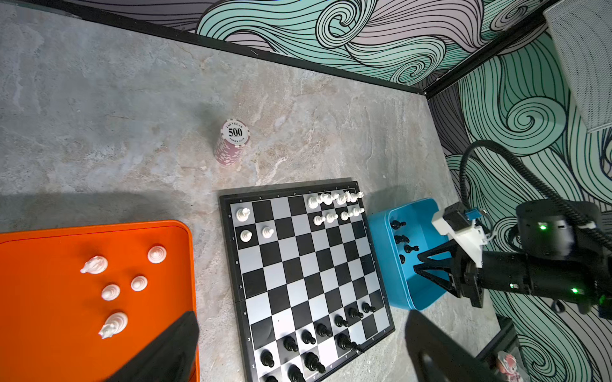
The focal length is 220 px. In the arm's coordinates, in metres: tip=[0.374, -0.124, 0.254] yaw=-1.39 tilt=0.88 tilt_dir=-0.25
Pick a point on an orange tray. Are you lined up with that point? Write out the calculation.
Orange tray: pixel (56, 312)
Spot straight below the gripper: (221, 286)
Gap right in the picture: about -0.163 m
Gap up in the picture: about -0.017 m
Picture right, in the arm's axes = (cos(yaw), sin(yaw)) = (cos(-1.39), sin(-1.39)) = (0.180, -0.984)
Picture up, in the arm's axes = (-sin(yaw), cos(yaw)) = (0.984, 0.180)
Move = gap right * picture right + gap up * picture up = -0.163 * (0.180, -0.984) + (-0.017) * (0.984, 0.180) = (-0.046, 0.157) m
Goal = tip + move = (0.374, -0.124) + (-0.046, 0.157) = (0.328, 0.033) m
Length of the move = sqrt((-0.046)^2 + 0.157^2) = 0.164 m
Lined up (within 0.02 m)? 0.164 >= 0.02, so no
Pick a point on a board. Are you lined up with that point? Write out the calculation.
Board: pixel (307, 273)
Spot straight below the gripper: (221, 286)
Gap right in the picture: about 0.131 m
Gap up in the picture: about 0.014 m
Picture right, in the arm's axes = (cos(yaw), sin(yaw)) = (cos(-1.39), sin(-1.39)) = (0.180, -0.984)
Picture up, in the arm's axes = (-sin(yaw), cos(yaw)) = (0.984, 0.180)
Move = gap right * picture right + gap up * picture up = 0.131 * (0.180, -0.984) + 0.014 * (0.984, 0.180) = (0.037, -0.126) m
Goal = tip + move = (0.374, -0.124) + (0.037, -0.126) = (0.411, -0.250) m
Length of the move = sqrt(0.037^2 + (-0.126)^2) = 0.131 m
Lined up (within 0.02 m)? 0.131 >= 0.02, so no
